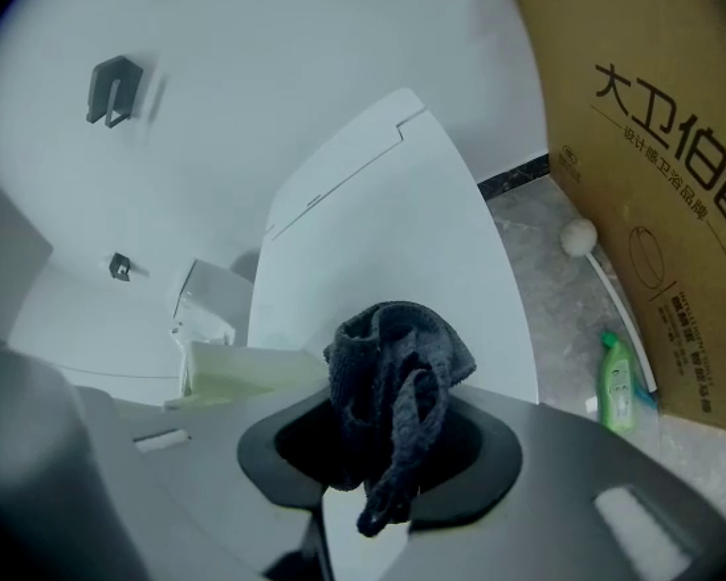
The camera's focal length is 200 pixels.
> Distance, the point at [215, 248] to the cloth at [394, 377]? In centimetres, please.
110.6
> What distance separates the point at [215, 248] from the camera? In centimetres, please.
86.5
> In this picture, how far from the camera is the cloth at [394, 377]? In centimetres, please.
7.9
> For this image, determine the depth of the point at [311, 142]. In centimetres, please.
46.4
> How far does the camera sit from the point at [304, 120]? In centimetres, please.
40.4
> How far away does the point at [231, 166] sit from the point where this was shot? In centimetres, please.
50.3
> ok so the point at [315, 308] and the point at [224, 309], which one is further away from the camera in this shot
point at [224, 309]
> How much distance separates the camera from the point at [406, 194]? In centimetres, please.
18.3
